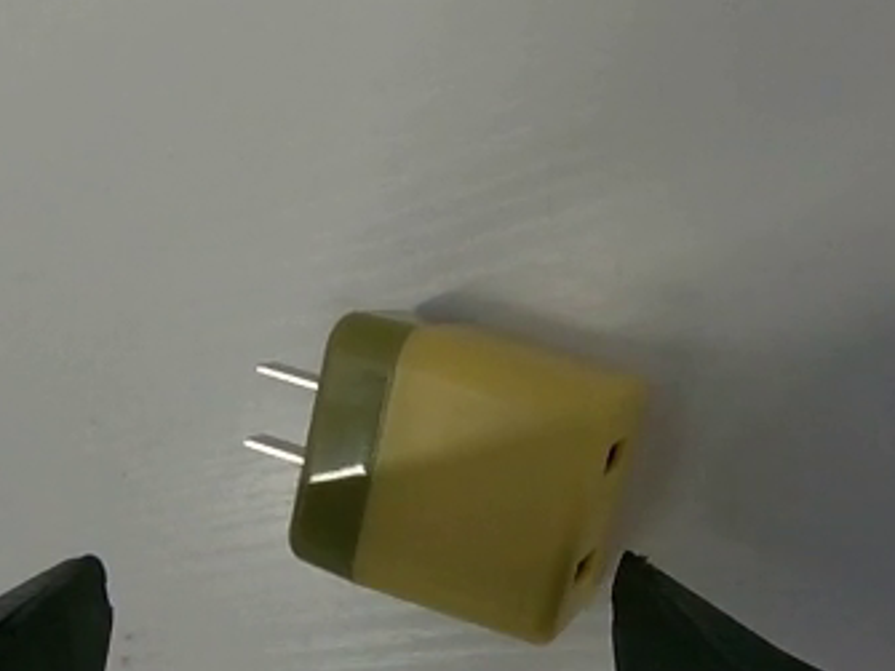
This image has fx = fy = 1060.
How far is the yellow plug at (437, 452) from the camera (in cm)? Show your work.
Physical span ≈ 4.2 cm
Opposite edges: (392, 594), (477, 329)
Span in the image = √((477 - 392)² + (594 - 329)²) = 278 px
Depth = focal length · physical span / span in the image = 1060 · 4.2 / 278 = 16.0 cm
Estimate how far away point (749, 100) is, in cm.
15.3
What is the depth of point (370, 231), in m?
0.182
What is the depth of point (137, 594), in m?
0.216
